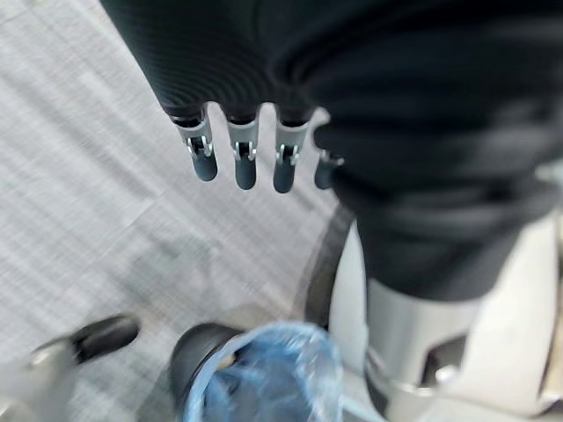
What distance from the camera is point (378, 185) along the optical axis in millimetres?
56

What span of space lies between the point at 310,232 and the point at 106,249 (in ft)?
1.483

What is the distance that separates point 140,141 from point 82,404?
504mm

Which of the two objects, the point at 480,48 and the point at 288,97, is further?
the point at 288,97

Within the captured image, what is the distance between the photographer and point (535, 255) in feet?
1.477

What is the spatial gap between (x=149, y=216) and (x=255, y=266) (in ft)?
0.828

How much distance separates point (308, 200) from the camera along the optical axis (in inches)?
28.84

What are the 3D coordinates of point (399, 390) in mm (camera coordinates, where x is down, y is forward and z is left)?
(45, 76, -31)

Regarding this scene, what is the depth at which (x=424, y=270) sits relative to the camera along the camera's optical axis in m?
0.058

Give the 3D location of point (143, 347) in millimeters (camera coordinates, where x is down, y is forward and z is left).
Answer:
(237, 542, 283)

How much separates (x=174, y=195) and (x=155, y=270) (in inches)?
6.28

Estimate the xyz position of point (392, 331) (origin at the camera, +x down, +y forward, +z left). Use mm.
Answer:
(26, 70, -27)

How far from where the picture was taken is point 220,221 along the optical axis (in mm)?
623

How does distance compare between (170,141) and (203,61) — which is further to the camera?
(170,141)

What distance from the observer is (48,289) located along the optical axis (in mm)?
486

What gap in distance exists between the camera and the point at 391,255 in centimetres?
6.1

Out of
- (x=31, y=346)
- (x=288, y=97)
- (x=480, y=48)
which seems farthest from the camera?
(x=31, y=346)

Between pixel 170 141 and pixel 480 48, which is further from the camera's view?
pixel 170 141

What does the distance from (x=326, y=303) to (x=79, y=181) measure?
2.005 feet

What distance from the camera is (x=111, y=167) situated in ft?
1.773

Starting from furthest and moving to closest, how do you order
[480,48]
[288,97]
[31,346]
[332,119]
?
[31,346] → [288,97] → [332,119] → [480,48]

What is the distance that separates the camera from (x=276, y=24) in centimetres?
5.4

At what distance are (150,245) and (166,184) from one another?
0.433 feet
